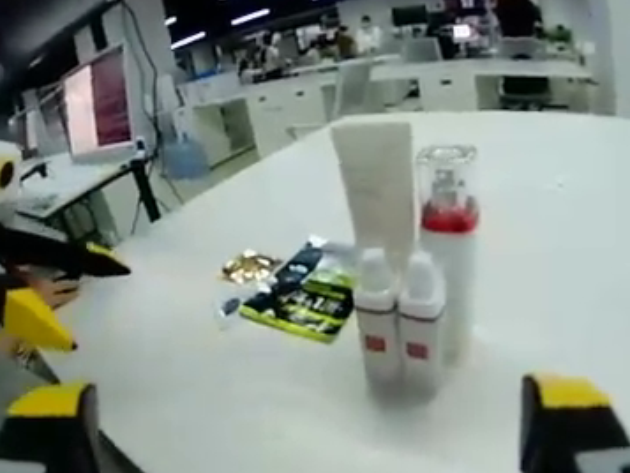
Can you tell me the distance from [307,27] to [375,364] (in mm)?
5921

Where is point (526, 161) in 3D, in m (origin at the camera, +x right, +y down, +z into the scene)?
(0.399, -0.137, 0.605)

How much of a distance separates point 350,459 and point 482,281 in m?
0.227

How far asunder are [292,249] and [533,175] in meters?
0.421

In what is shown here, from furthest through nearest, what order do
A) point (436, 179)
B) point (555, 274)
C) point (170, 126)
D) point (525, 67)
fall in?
point (170, 126) → point (525, 67) → point (555, 274) → point (436, 179)

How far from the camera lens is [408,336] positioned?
0.749 ft

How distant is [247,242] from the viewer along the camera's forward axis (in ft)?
1.766

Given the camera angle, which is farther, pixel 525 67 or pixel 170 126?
pixel 170 126

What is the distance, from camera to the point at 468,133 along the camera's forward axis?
0.822m

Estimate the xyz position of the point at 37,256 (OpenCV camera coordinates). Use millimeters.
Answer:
(-220, 19, 234)

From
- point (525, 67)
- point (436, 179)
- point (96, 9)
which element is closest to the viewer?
point (436, 179)

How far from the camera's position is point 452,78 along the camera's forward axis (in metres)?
2.110

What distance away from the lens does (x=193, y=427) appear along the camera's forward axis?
0.856 ft

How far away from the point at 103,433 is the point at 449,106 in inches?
96.01

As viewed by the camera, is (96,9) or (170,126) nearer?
(96,9)

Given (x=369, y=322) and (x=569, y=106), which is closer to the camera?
(x=369, y=322)

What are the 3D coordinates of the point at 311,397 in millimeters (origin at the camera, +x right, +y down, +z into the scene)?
(-2, 128, 275)

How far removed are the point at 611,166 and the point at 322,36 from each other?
5.333 m

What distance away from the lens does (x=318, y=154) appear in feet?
2.911

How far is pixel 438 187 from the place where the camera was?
8.90 inches

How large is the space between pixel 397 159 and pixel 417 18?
547.8cm

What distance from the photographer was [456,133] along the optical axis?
835 millimetres

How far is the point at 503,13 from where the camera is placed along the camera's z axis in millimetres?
3091
